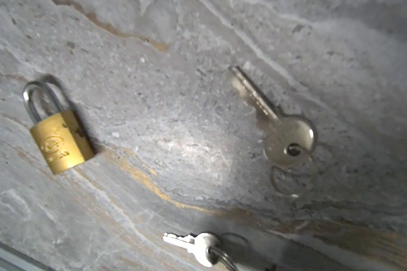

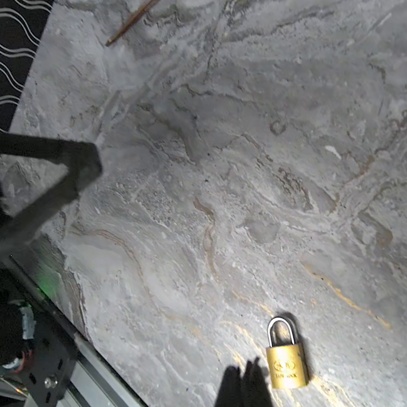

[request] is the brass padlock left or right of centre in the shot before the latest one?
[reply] left
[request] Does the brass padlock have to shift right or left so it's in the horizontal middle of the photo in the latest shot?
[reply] left
